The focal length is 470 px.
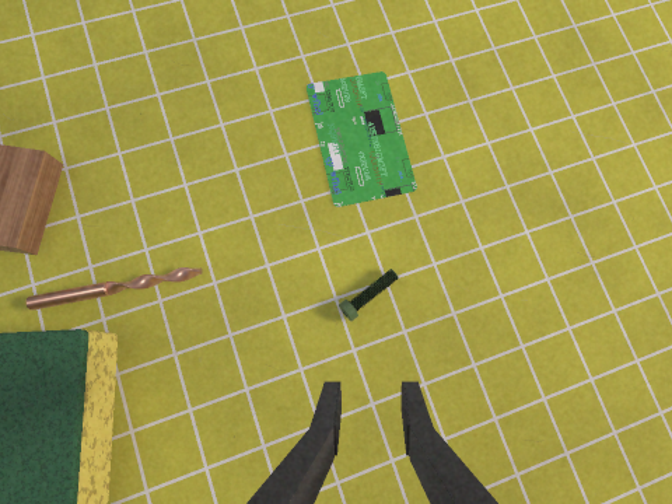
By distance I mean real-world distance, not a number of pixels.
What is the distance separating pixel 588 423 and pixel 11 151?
14.29 inches

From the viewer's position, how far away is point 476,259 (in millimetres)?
285

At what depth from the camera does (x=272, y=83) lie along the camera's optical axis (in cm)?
30.8

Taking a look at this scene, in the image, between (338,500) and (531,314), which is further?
(531,314)

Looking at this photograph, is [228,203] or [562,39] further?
[562,39]

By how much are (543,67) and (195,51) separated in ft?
0.77

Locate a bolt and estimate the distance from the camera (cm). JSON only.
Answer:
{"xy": [367, 294], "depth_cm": 26.9}

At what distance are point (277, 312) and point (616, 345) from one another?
0.20 metres

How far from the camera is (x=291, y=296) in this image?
278mm

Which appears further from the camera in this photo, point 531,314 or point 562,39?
point 562,39

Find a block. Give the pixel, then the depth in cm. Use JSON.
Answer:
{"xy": [4, 199], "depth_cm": 26.7}

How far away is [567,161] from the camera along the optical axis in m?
0.30

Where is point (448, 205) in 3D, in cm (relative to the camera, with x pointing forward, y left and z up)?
(29.3, -7.1, 3.0)

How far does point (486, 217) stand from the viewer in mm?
291

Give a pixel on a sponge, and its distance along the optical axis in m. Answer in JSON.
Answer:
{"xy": [30, 419], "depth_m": 0.224}

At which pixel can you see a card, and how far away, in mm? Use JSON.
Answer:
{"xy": [360, 139], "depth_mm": 300}

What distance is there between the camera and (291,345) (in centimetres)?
27.2

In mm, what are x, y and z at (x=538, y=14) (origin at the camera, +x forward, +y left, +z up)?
(325, -143, 168)

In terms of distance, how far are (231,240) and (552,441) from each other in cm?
22.1

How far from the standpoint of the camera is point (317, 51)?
0.31 metres

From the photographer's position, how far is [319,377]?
0.27 metres
